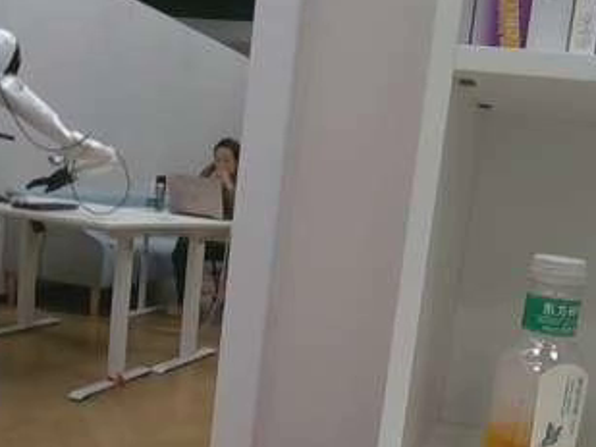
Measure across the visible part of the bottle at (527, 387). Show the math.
Physical size ≈ 6.7 cm
Edge pixels: (494, 382), (585, 398)
Size in pixels = sqrt((585 - 494)^2 + (398 - 382)^2) = 92 px
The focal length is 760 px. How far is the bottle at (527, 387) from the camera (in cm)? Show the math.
Distance from the camera = focal length * physical size / size in pixels = 760 * 6.7 / 92 = 55.3 cm
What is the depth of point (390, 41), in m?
0.801
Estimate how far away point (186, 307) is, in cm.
381.7
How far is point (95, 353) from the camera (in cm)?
381.9
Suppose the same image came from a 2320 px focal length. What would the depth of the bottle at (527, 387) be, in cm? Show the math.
Distance from the camera = focal length * physical size / size in pixels = 2320 * 6.7 / 92 = 169.0 cm
